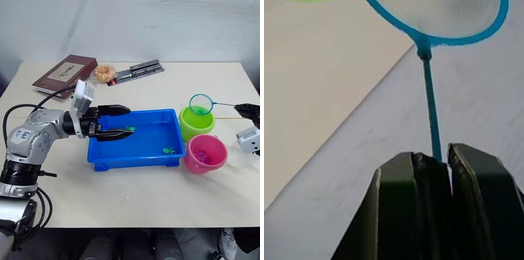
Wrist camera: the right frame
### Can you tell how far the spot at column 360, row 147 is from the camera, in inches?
about 26.2 in

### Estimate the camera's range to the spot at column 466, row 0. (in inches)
about 7.1 in

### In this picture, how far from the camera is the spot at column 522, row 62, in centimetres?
about 59.7 cm

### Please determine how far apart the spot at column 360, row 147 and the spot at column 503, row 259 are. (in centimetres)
about 60.7 cm

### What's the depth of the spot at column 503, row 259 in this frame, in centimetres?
about 6.1 cm

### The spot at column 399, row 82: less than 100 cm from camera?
yep

